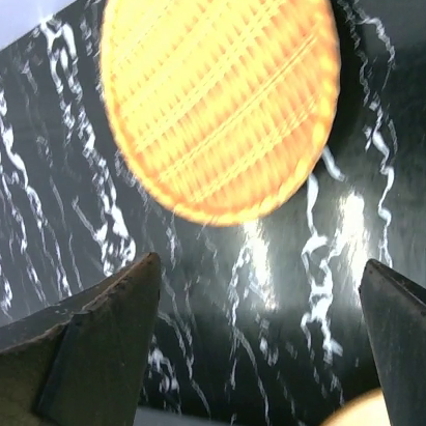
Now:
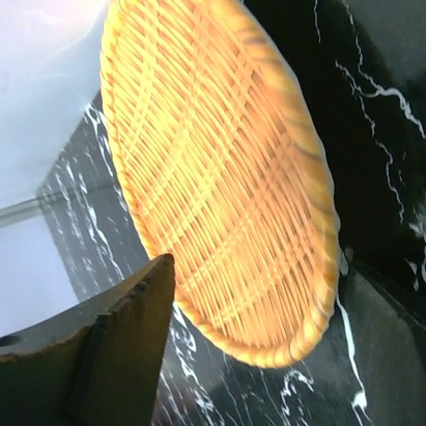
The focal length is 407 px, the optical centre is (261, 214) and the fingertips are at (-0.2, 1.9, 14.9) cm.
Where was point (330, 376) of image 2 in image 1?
[286, 234]
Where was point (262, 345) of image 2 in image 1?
[244, 204]
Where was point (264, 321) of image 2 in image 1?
[249, 186]
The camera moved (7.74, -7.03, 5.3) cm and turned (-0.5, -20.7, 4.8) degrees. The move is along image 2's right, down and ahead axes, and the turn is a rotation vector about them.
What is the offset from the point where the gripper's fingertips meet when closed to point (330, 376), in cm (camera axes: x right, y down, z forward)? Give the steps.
Same point in image 1: (286, 234)
Lens distortion: small
With the camera's turn undone = (286, 234) rotated by (0.5, 20.7, -4.8) degrees = (445, 223)
Parallax in y = 223 - 376 = -153 px
Pixels from centre = 223 - 214 = 9 px
Depth = (focal length * move down - pixels from centre * move ahead) / parallax = (407 * (-7.03) - 9 * 5.3) / (-153) = (-2861.21 - 47.7) / (-153) = -2908.91 / (-153) = 19.0 cm
Right of the camera = (x - centre x) * depth / focal length = (330 - 261) * 19.0 / 407 = 3.2 cm
Down from the camera = (y - centre y) * depth / focal length = (376 - 214) * 19.0 / 407 = 7.6 cm
From the fingertips = (right, down, depth) - fingertips = (3.2, 7.6, 19.0) - (-0.2, 1.9, 14.9) = (3.4, 5.7, 4.1) cm
Would the fingertips close on that exact spot? no
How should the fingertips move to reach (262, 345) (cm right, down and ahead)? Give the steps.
Same point in image 1: (244, 204)
Lens distortion: small
With the camera's turn undone = (244, 204) rotated by (0.5, 20.7, -4.8) degrees = (394, 195)
Parallax in y = 195 - 345 = -150 px
Pixels from centre = 195 - 214 = -19 px
Depth = (focal length * move down - pixels from centre * move ahead) / parallax = (407 * (-7.03) - (-19) * 5.3) / (-150) = (-2861.21 - (-100.7)) / (-150) = -2760.51 / (-150) = 18.4 cm
Right of the camera = (x - centre x) * depth / focal length = (262 - 261) * 18.4 / 407 = 0.0 cm
Down from the camera = (y - centre y) * depth / focal length = (345 - 214) * 18.4 / 407 = 5.9 cm
From the fingertips = (right, down, depth) - fingertips = (0.0, 5.9, 18.4) - (-0.2, 1.9, 14.9) = (0.2, 4.0, 3.5) cm
Would the fingertips close on that exact spot? no
